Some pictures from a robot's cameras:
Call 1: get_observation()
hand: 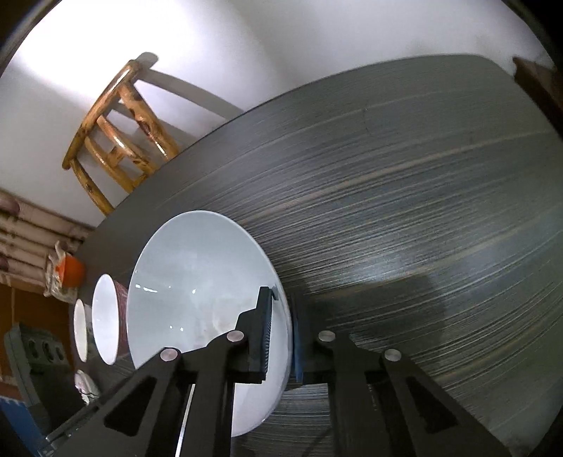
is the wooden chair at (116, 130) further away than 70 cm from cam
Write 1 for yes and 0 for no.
0
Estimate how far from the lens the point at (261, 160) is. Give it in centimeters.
approx. 20.6 cm
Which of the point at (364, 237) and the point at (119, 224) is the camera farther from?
the point at (119, 224)
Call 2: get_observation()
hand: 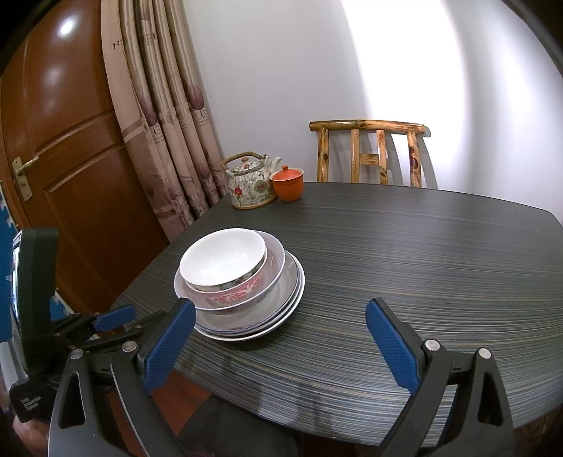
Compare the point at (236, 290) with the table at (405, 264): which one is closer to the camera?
the point at (236, 290)
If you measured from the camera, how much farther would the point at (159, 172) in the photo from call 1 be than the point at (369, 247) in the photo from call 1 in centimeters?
approx. 15.4 cm
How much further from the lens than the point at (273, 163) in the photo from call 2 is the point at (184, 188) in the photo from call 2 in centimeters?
approx. 29.0 cm
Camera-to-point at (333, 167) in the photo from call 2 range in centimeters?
approx. 78.6 cm
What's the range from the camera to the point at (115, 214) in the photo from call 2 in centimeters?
approx. 74.2 cm
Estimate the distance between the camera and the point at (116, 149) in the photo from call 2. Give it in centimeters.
approx. 68.8 cm
